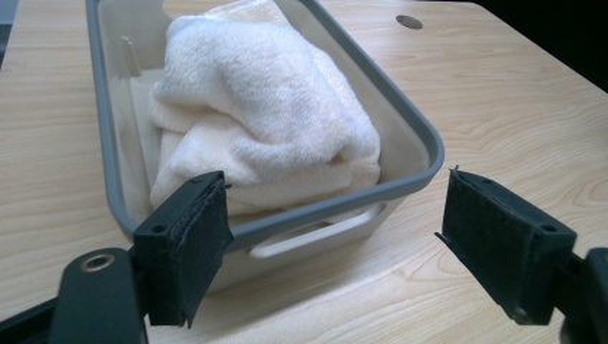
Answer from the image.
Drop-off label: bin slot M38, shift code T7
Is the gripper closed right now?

No, it's open.

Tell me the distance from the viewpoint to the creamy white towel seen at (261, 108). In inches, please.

The distance from the camera to the creamy white towel seen at (261, 108) is 7.0 inches.

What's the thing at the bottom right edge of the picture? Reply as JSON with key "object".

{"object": "black gripper finger"}

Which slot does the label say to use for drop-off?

Slot M38

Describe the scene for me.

A fluffy off-white towel sits crumpled in a light plastic bin with a grey rim, on a light wood-grain table. The black gripper fingers are open in the foreground, on either side of the bin's near corner. There's a round hole in the tabletop near the back.

